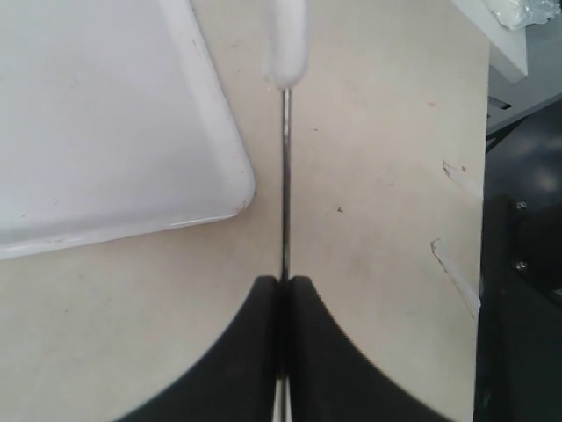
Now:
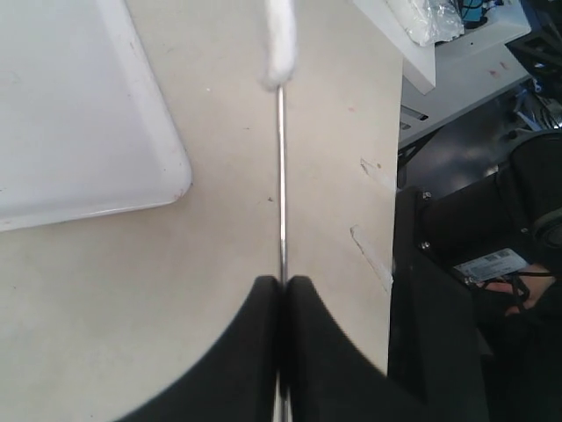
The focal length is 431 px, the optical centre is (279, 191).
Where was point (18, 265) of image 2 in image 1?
[70, 288]
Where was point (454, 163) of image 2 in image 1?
[537, 156]
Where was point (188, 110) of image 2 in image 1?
[252, 111]
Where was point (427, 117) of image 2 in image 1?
[510, 106]
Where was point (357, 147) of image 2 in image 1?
[439, 147]
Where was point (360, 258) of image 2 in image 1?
[442, 278]
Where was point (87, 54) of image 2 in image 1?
[148, 54]
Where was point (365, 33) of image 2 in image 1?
[448, 18]
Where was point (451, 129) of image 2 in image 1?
[534, 119]
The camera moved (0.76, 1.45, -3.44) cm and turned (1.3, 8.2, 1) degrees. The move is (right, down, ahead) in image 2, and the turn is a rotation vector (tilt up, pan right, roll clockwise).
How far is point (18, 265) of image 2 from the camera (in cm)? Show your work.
Match in image 1: (70, 288)
Lens distortion: small
Without the rotation = (70, 288) rotated by (-1.3, -8.2, -1) degrees = (-12, 312)
Disparity in y = 312 - 265 = 47 px
Pixels from centre = 312 - 191 = 121 px
Depth = (focal length * move down - pixels from centre * move ahead) / disparity = (431 * 1.45 - 121 * (-3.44)) / 47 = (624.95 - (-416.24)) / 47 = 1041.19 / 47 = 22.2 cm
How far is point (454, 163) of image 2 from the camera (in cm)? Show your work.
Match in image 1: (537, 156)
Lens distortion: small
Without the rotation = (537, 156) rotated by (-1.3, -8.2, -1) degrees = (459, 164)
Disparity in x = 459 - 454 = 5 px, too small to triangulate
Depth: about 286.2 cm
